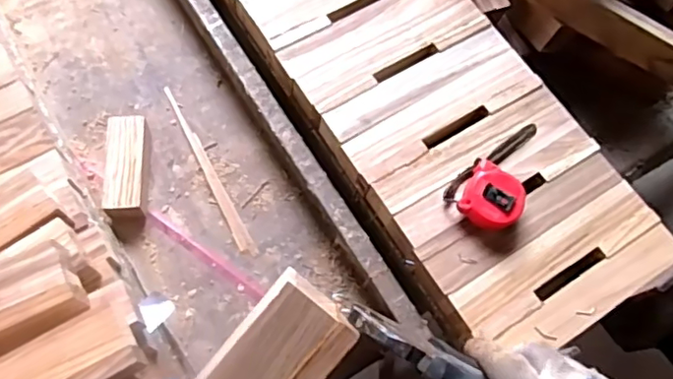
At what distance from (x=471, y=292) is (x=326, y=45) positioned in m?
0.33

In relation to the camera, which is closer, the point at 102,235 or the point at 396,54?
the point at 102,235

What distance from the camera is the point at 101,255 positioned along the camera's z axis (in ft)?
1.91

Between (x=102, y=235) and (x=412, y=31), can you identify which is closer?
(x=102, y=235)

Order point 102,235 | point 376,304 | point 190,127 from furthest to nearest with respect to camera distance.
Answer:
point 190,127, point 376,304, point 102,235

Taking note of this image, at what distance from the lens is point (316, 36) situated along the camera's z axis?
698mm

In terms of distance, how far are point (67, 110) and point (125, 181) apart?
5.85 inches

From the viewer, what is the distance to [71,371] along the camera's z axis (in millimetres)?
466

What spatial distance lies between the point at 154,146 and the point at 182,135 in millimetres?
37

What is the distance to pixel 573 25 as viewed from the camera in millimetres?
726

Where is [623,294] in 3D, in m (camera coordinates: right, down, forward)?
(0.295, 0.108, 0.616)

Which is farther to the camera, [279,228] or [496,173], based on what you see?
[279,228]

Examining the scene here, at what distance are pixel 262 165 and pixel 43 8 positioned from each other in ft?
1.26

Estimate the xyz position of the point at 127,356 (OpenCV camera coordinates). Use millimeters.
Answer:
(-173, 138, 480)

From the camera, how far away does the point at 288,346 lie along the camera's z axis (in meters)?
0.37

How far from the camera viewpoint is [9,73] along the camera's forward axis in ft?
2.12

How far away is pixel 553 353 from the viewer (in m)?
0.38

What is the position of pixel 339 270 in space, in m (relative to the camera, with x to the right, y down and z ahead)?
(0.004, 0.095, 0.694)

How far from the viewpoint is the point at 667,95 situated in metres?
0.81

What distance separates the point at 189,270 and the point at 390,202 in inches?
9.79

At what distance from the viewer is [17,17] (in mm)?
773

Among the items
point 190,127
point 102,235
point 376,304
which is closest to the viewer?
point 102,235

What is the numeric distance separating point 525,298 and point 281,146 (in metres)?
0.32
